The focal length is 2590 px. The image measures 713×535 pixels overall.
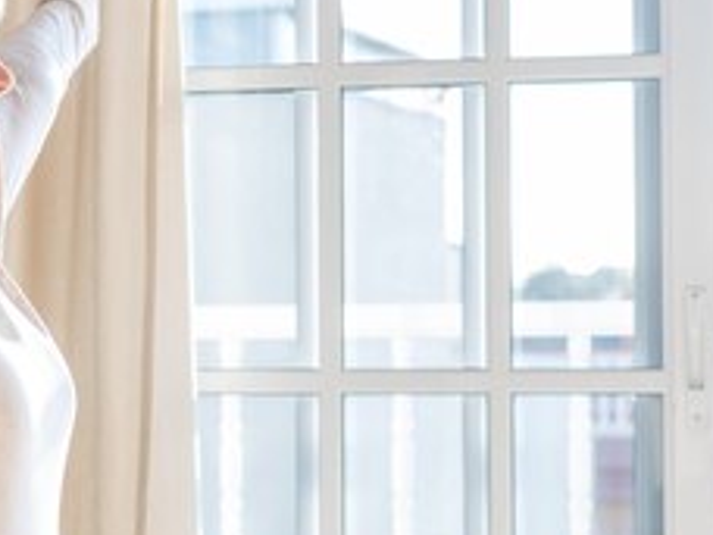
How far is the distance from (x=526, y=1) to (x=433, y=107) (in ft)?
0.67

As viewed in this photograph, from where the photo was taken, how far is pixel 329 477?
375 cm

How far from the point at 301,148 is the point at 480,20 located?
0.32 meters

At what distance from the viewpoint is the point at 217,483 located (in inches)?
151

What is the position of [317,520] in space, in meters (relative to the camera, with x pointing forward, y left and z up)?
(3.77, 0.06, -0.37)

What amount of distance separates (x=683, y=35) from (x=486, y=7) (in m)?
0.28

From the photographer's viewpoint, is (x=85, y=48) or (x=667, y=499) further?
(x=667, y=499)

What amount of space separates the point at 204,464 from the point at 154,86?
586 mm

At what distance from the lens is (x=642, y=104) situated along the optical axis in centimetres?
370

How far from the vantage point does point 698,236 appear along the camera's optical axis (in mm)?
3646

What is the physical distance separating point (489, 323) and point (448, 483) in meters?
0.24

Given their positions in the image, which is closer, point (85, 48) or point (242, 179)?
point (85, 48)

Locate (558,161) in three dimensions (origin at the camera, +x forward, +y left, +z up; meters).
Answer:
(3.72, -0.29, 0.15)

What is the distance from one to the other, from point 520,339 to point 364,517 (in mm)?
348

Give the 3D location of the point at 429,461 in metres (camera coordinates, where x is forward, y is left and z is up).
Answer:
(3.74, -0.11, -0.28)

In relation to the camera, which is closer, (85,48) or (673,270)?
(85,48)

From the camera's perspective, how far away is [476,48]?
12.3 ft

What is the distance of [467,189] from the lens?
3746 mm

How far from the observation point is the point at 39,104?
2950 mm

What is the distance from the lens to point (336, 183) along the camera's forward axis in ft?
12.3

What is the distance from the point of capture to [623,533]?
363 centimetres
